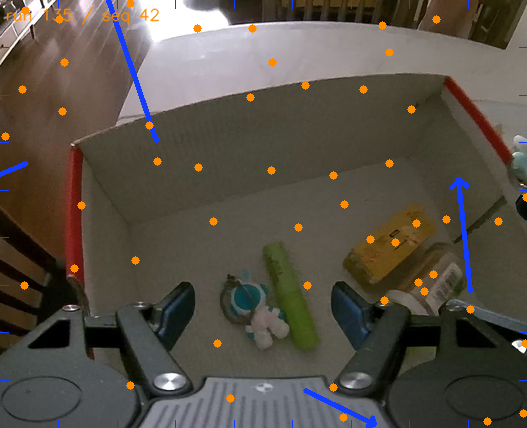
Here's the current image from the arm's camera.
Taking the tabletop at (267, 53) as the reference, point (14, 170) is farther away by 865 millimetres.
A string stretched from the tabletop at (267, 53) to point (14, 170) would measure 1550 millimetres.
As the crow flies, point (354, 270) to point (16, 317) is 1153 millimetres.
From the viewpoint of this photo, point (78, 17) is 2052 millimetres away.
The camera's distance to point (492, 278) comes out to 210 millimetres.
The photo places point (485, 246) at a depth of 214 millimetres.
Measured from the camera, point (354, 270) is 230 millimetres away.
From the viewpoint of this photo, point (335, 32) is 417 millimetres away.
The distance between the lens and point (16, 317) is 820 millimetres.
